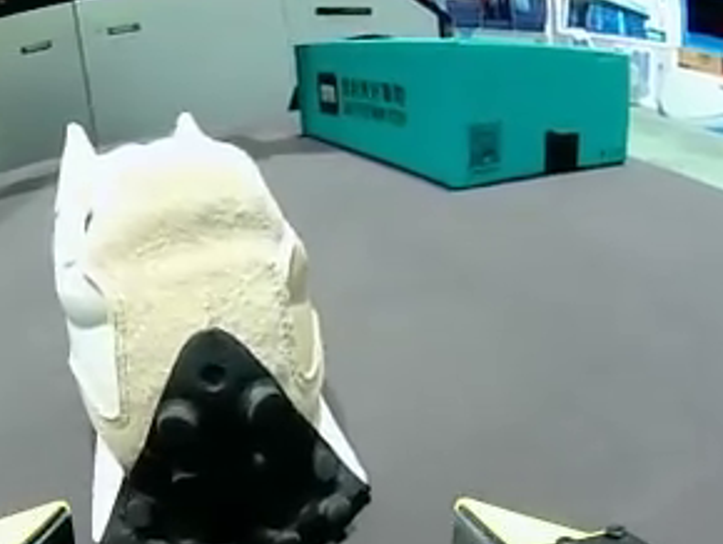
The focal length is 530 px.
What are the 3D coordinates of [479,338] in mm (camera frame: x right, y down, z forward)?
(61, 32, 263)

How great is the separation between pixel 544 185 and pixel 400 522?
0.42 meters

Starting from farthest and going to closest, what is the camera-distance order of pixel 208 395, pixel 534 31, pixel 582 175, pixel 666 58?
1. pixel 534 31
2. pixel 666 58
3. pixel 582 175
4. pixel 208 395

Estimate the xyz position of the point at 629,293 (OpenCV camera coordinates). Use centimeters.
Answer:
(17.0, 0.9, 30.4)

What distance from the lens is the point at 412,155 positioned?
539mm

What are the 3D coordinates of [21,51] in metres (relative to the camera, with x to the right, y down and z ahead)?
(-1.462, -1.050, 1.874)

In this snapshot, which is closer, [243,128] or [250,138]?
[250,138]

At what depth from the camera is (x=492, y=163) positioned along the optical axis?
50.2 cm

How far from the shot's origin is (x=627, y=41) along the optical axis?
5.72 meters

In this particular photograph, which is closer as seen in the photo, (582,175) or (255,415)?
(255,415)

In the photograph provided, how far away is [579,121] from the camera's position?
543 mm

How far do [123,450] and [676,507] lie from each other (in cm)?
18.8

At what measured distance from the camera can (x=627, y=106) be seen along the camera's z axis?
58.1 cm

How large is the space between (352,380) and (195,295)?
5.12 inches

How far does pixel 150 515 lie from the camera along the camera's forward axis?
0.419 ft

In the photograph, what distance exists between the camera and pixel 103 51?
82.28 inches

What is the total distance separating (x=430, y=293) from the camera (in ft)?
1.01

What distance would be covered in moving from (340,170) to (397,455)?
42.2 cm

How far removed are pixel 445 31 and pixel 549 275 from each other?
3.16 metres

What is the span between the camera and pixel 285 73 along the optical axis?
262.1cm

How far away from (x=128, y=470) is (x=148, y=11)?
8.336 feet

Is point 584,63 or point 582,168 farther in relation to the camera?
point 582,168

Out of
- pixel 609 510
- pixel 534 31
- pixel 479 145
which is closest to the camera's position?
pixel 609 510
